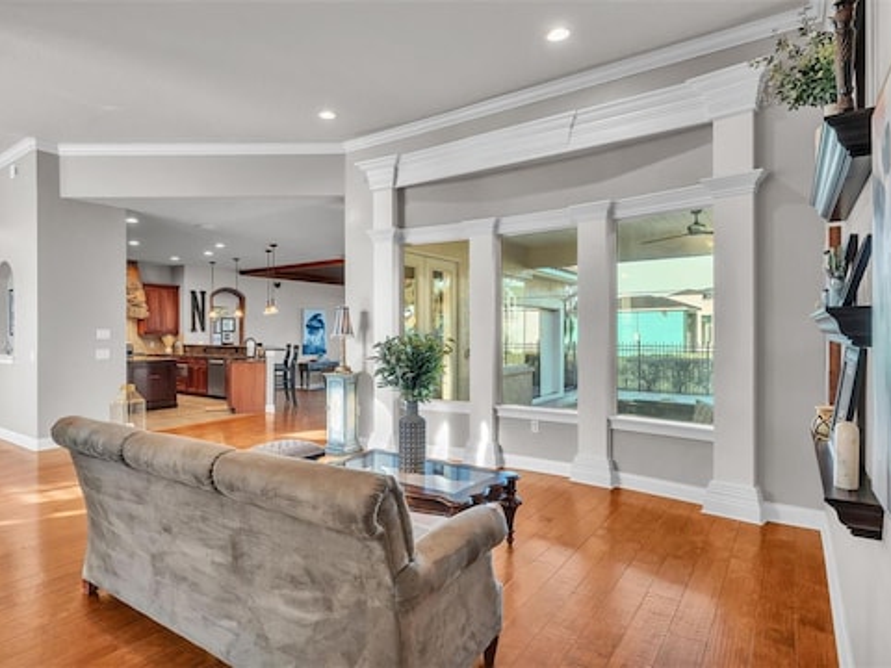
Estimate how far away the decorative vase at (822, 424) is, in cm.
239.3
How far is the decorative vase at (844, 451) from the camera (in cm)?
161.0
